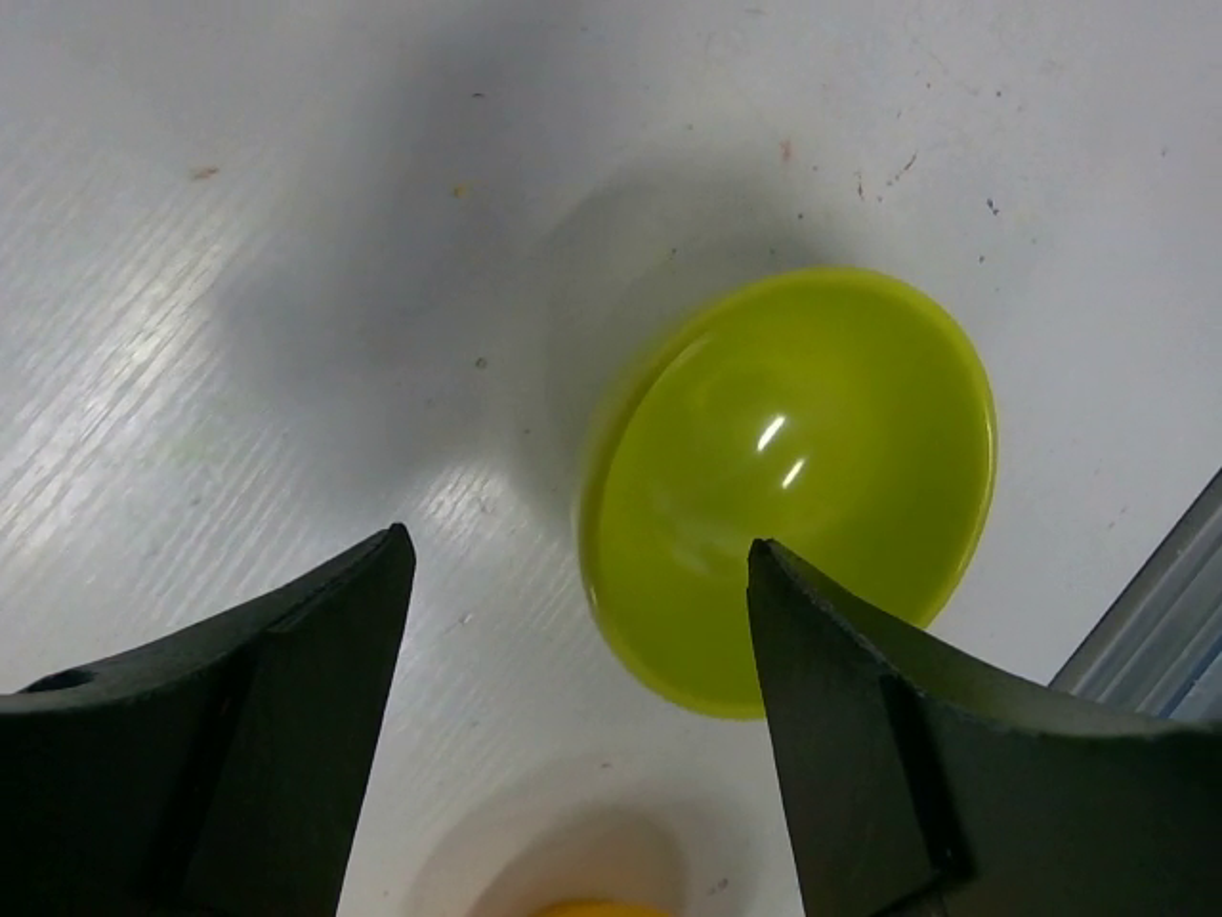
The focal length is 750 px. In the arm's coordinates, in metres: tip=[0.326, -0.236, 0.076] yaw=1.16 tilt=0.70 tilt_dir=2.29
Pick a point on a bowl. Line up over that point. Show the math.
Bowl: pixel (802, 478)
Going straight down, the gripper lands at: (511, 469)
Gap right in the picture ≈ 0.082 m
Gap up in the picture ≈ -0.005 m
Picture right, in the arm's axes = (cos(yaw), sin(yaw)) = (cos(1.16), sin(1.16)) = (0.399, 0.917)
Picture up, in the arm's axes = (-sin(yaw), cos(yaw)) = (-0.917, 0.399)
Move = gap right × picture right + gap up × picture up = 0.082 × (0.399, 0.917) + (-0.005) × (-0.917, 0.399) = (0.037, 0.073) m
Target = tip + move = (0.326, -0.236) + (0.037, 0.073) = (0.363, -0.163) m
Length of the move = √(0.037² + 0.073²) = 0.082 m
Already lined up (within 0.02 m)? 0.082 ≥ 0.02, so no
